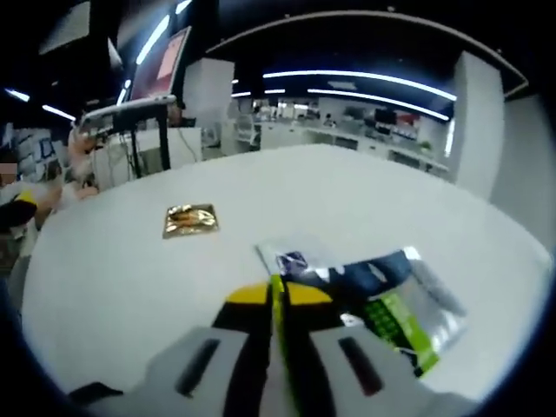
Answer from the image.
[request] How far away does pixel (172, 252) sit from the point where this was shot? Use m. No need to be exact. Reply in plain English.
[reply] I'd say 0.15 m.
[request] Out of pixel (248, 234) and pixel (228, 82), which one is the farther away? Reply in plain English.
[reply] I think pixel (228, 82).
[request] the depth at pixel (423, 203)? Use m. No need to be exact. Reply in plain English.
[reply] It's 0.30 m away.
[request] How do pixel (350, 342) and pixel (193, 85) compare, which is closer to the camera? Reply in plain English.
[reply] It looks like pixel (350, 342) is nearer.
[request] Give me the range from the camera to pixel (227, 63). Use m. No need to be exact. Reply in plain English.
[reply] It's roughly 3.56 m from the lens.
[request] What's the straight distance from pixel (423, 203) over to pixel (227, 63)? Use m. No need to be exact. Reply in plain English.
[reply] Close to 5.19 m.
